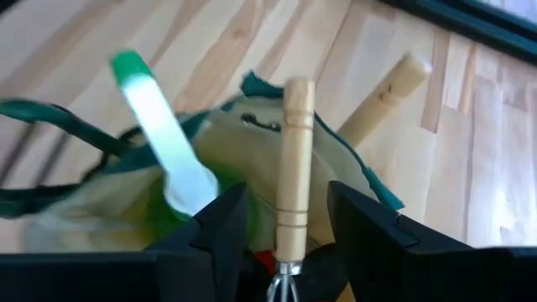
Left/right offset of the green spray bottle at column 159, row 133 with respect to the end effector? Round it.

Left by 5 cm.

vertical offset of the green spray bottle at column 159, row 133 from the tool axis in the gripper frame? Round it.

Up by 2 cm.

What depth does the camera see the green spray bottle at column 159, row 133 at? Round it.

11 cm.

